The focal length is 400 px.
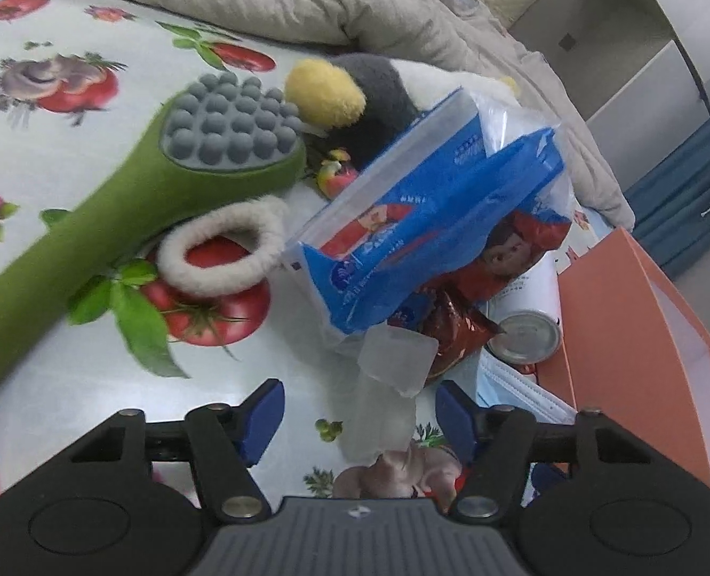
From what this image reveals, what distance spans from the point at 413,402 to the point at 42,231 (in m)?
0.204

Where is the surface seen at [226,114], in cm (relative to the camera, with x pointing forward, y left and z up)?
(20.6, 7.3, 10.0)

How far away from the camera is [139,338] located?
0.159 meters

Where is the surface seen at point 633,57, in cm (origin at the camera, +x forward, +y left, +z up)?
(131.3, -132.2, 111.5)

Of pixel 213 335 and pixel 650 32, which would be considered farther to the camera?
pixel 650 32

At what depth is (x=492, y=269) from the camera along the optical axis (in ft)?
0.665

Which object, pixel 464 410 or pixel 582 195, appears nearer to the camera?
pixel 464 410

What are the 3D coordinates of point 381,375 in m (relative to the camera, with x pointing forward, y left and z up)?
(0.175, -0.012, -0.039)

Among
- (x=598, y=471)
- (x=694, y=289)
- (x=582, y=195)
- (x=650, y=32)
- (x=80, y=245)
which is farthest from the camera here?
(x=694, y=289)

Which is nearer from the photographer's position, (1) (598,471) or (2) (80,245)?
(1) (598,471)

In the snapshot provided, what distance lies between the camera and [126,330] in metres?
0.157

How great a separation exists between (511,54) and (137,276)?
0.981 meters

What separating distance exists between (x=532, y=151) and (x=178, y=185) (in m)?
0.164

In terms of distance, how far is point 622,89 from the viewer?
1.390 m

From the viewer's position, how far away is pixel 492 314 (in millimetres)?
279

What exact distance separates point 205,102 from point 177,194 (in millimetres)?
65

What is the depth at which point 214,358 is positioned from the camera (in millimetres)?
174

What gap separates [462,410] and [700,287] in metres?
2.505

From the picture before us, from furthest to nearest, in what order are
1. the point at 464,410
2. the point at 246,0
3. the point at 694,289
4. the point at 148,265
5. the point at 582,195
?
1. the point at 694,289
2. the point at 582,195
3. the point at 246,0
4. the point at 148,265
5. the point at 464,410

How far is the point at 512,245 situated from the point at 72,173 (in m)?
0.246

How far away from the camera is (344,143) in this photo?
0.877ft

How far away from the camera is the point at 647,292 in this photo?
234 mm

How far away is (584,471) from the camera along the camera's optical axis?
0.206ft
